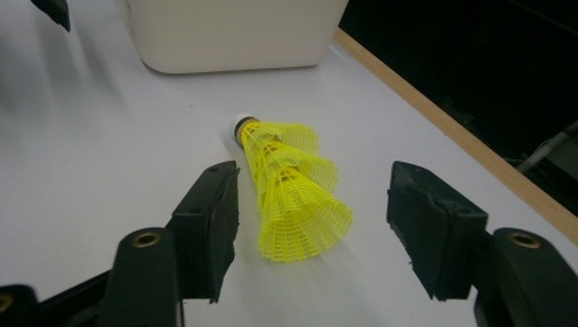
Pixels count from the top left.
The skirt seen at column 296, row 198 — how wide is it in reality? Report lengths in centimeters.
6.3 centimeters
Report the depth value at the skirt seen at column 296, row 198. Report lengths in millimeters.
192 millimeters
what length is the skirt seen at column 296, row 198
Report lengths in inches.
4.1 inches
